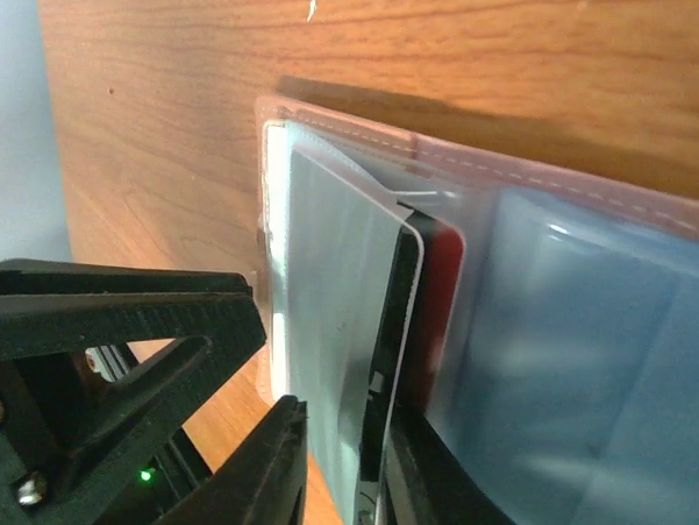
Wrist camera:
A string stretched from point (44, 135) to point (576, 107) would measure 21 inches.
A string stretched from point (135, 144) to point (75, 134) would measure 6 inches.
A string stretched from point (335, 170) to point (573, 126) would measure 2 inches.
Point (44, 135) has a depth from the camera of 18 inches.
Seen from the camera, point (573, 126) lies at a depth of 3 inches.
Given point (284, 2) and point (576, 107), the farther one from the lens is point (284, 2).
